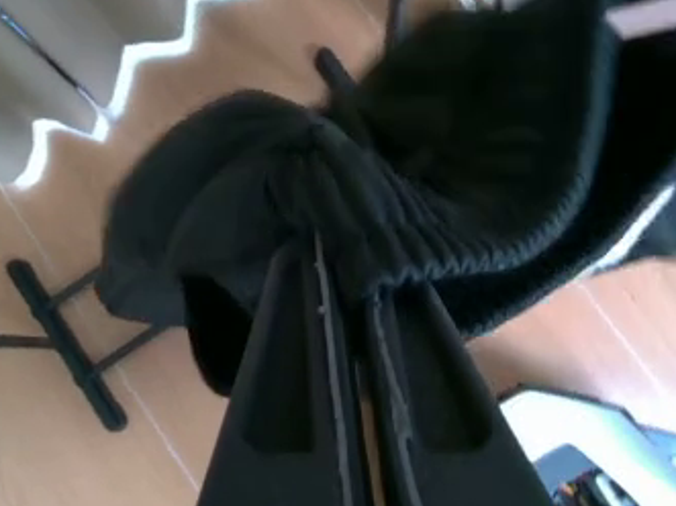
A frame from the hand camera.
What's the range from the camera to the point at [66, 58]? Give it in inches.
46.2 in.
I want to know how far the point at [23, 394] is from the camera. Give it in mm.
1301 mm.
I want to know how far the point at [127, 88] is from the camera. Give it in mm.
1407 mm.
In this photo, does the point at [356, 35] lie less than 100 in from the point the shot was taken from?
Yes.
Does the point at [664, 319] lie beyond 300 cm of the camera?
No.
